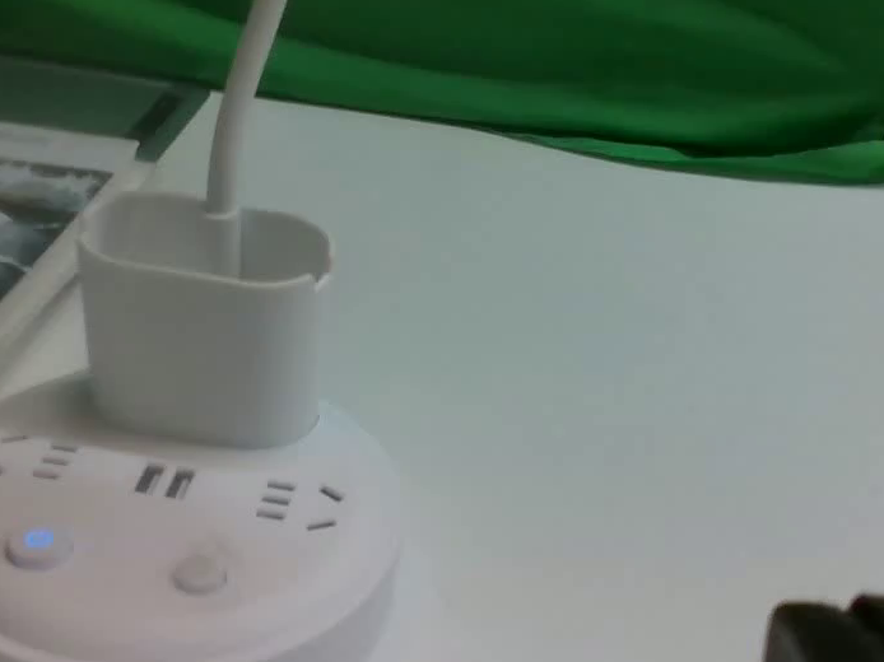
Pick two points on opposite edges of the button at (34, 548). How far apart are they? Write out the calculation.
Physical span ≈ 1.5 cm
Edges: (7, 548), (71, 548)
Apparent span = 71 - 7 = 64 px
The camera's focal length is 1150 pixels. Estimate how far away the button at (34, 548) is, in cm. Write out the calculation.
Depth = focal length × physical span / apparent span = 1150 × 1.5 / 64 = 27.0 cm
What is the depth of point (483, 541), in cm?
35.3
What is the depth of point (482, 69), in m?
0.626
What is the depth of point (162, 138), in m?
0.578
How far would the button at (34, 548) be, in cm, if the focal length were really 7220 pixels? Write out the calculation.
Depth = focal length × physical span / apparent span = 7220 × 1.5 / 64 = 169.2 cm
